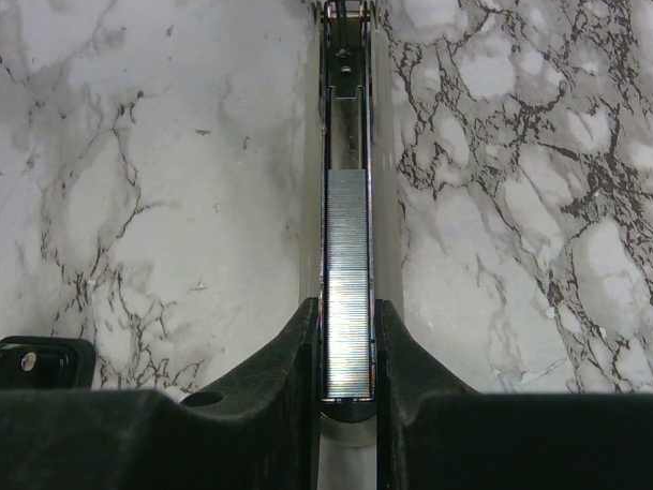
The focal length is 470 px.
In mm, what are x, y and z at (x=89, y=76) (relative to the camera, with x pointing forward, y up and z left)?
(214, 74, 104)

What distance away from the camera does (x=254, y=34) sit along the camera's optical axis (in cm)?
20.5

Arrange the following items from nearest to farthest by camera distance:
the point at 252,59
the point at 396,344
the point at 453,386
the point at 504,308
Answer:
the point at 453,386 → the point at 396,344 → the point at 504,308 → the point at 252,59

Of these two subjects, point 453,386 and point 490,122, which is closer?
point 453,386

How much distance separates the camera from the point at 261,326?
16.8cm

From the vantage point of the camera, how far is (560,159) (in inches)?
6.50

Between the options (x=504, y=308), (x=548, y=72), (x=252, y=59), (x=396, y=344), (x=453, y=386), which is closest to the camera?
(x=453, y=386)

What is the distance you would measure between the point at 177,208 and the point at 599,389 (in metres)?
0.17

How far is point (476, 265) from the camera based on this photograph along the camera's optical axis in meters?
0.16

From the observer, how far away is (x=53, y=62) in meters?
0.22

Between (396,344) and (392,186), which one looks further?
(392,186)

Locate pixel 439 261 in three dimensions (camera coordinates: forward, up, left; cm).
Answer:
(16.3, -0.6, -4.0)

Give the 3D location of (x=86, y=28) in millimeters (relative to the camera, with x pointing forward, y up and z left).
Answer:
(223, 99, 109)

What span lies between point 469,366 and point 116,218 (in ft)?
0.48

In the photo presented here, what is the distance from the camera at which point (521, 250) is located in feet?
0.52

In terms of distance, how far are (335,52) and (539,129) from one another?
3.20 inches

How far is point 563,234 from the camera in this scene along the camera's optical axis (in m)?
0.16

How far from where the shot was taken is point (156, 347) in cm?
17.3

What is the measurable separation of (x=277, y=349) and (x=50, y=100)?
0.589 feet

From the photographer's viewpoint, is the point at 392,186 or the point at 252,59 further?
the point at 252,59

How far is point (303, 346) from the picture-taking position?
10.2 cm

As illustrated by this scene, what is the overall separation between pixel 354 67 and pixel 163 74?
92 millimetres

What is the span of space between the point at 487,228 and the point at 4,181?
19.8 cm
